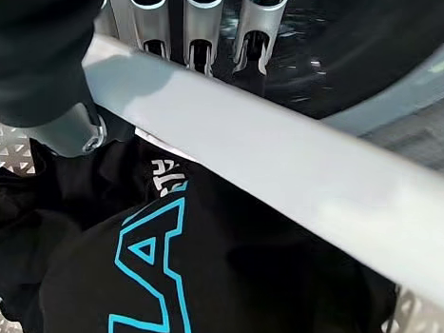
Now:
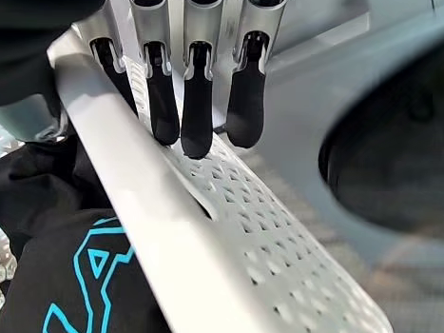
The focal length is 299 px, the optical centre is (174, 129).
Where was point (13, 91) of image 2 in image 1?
on the gripper
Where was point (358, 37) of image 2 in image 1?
out of view
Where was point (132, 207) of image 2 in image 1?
moved
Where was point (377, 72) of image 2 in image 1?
out of view
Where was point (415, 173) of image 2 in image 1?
hidden
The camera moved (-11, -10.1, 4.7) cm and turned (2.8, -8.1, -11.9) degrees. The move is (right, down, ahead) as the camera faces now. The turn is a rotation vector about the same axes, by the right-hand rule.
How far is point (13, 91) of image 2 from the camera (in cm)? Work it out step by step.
Match in image 1: it moves with the camera, so can't triangulate
Depth: about 8.1 cm
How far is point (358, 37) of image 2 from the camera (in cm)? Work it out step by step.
Match in image 1: out of view, so can't triangulate
Depth: about 24.1 cm
